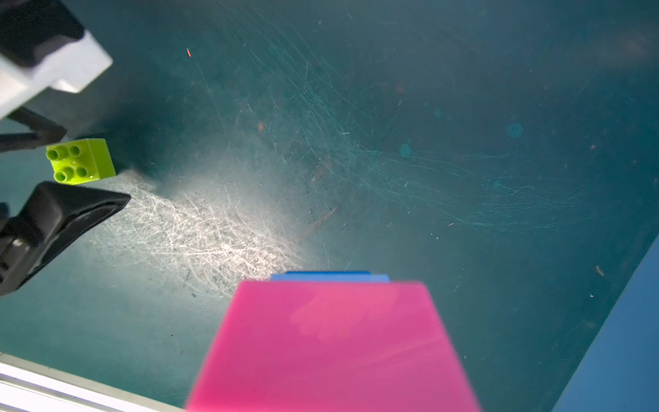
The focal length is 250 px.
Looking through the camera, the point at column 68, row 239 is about 14.9 centimeters away.
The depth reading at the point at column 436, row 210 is 26.9 centimeters.
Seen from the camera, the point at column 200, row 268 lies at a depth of 24.0 centimeters.
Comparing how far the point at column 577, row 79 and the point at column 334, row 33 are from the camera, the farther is the point at column 577, row 79.
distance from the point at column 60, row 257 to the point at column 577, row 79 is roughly 53.4 centimeters
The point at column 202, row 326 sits 25.1 centimeters from the camera.
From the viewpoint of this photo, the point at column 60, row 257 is 21.7 centimeters away.
